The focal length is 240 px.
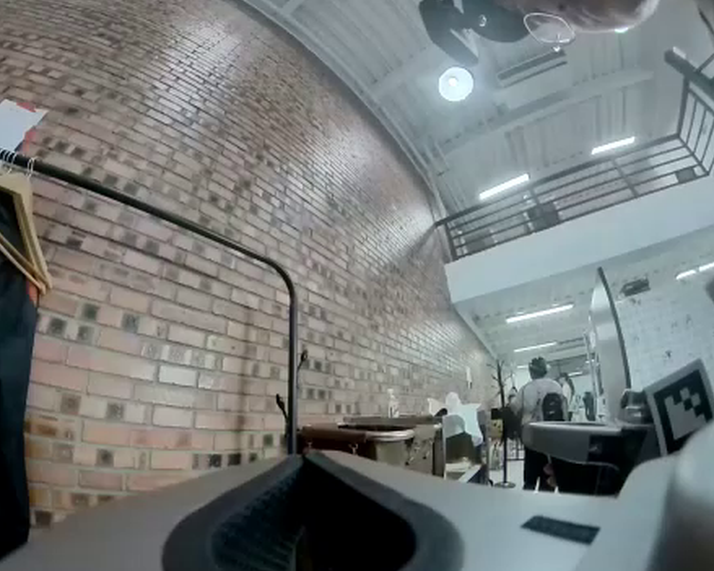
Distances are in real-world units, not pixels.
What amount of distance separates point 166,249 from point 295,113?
1.613m

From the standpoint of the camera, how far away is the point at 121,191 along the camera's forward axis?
557mm

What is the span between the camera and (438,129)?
4978 millimetres

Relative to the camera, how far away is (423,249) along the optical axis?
3.170 m

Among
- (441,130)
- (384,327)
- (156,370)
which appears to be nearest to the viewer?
(156,370)

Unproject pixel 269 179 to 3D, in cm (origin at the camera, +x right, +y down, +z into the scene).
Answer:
(-42.1, -54.9, 117.3)

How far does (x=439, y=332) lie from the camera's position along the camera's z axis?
9.024ft

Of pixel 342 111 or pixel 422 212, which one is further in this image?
pixel 422 212

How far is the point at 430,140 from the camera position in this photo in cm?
513.8

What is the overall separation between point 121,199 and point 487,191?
6572 millimetres

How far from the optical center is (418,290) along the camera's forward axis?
250.1cm

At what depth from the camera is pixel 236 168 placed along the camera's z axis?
1.016 m

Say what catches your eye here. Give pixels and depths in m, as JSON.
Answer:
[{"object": "rack rail", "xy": [189, 226], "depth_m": 0.532}]

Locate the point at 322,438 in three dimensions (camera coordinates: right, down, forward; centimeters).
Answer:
(-9.4, 48.5, 68.1)

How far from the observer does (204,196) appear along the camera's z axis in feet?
2.706

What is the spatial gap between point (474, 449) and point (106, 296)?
1.849 metres

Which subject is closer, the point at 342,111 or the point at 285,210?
the point at 285,210

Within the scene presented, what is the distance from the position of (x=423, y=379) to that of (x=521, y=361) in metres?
5.364
